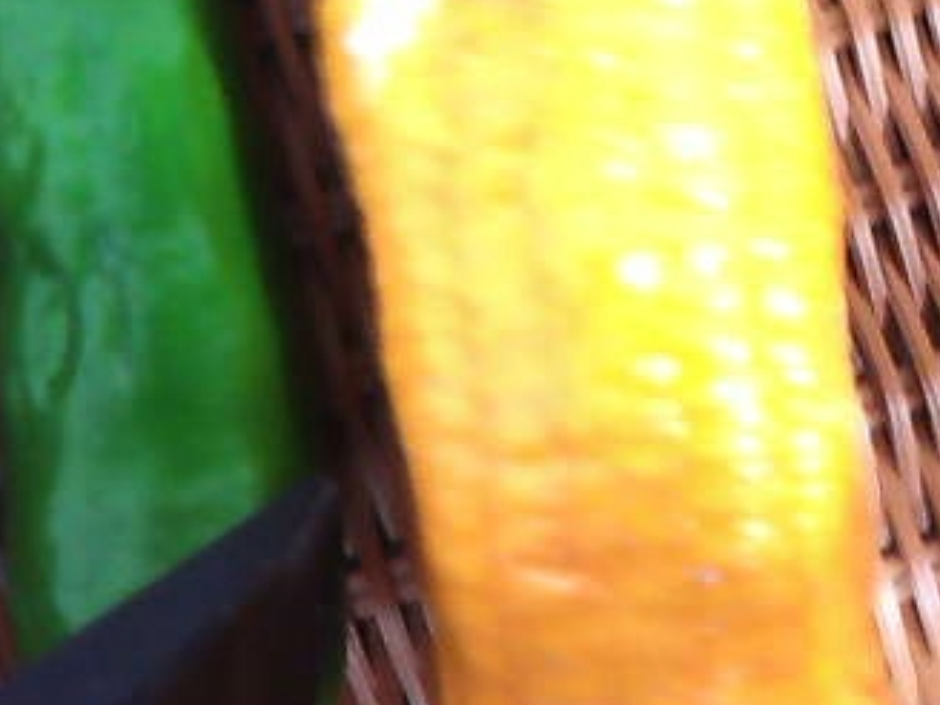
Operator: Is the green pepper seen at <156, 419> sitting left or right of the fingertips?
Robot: Left
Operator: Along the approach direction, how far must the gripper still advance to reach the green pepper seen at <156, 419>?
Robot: 0.008 metres
